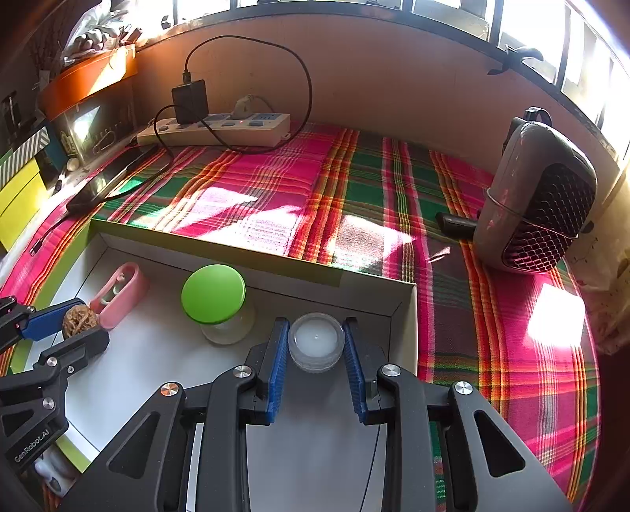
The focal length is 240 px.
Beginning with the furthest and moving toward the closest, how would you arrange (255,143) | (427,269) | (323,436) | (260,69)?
(260,69), (255,143), (427,269), (323,436)

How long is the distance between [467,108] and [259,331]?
403 mm

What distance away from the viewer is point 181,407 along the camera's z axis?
6.0 cm

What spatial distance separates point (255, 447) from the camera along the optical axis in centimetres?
9.1

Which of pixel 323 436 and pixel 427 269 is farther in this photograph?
pixel 427 269

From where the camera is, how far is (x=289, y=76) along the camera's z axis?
0.30 metres

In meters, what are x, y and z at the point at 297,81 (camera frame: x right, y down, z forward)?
(-0.025, -0.291, 0.305)

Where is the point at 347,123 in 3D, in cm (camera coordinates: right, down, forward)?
(5.5, -22.9, 34.3)

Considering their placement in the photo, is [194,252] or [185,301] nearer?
[185,301]

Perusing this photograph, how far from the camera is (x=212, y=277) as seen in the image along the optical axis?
11.3 centimetres

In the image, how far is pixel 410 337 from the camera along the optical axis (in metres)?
0.10

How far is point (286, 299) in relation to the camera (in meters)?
0.14

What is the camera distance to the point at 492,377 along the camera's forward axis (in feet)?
0.37

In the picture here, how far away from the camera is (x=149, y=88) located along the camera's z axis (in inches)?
12.77

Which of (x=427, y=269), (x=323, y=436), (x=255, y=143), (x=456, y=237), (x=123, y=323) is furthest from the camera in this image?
(x=255, y=143)

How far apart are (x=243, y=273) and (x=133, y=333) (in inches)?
3.38

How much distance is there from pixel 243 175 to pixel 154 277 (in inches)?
5.48

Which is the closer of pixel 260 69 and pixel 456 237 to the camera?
pixel 456 237

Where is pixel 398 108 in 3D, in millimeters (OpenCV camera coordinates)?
(132, -240, 301)

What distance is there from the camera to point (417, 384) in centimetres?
6.9

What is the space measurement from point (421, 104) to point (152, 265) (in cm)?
39.6

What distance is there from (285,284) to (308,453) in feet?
0.30

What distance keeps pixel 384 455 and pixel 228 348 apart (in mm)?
99
